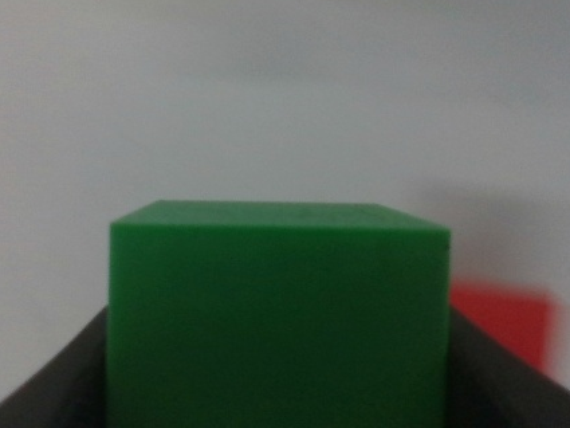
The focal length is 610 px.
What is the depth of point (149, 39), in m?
0.27
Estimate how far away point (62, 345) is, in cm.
25.5
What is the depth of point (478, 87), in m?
0.28
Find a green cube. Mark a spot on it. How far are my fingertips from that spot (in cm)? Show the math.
Where the fingertips would meet: pixel (277, 335), depth ≈ 11.9 cm
Green cube: pixel (279, 314), depth ≈ 9.2 cm
Ahead = object depth − fingertip depth = 9.2 − 11.9 = -2.7 cm
Right of the fingertips ≈ -0.1 cm
Down from the fingertips ≈ -1.0 cm
Straight-line distance = √(ahead² + right² + down²) = √((-2.7)² + (-0.1)² + (-1.0)²) = 2.9 cm
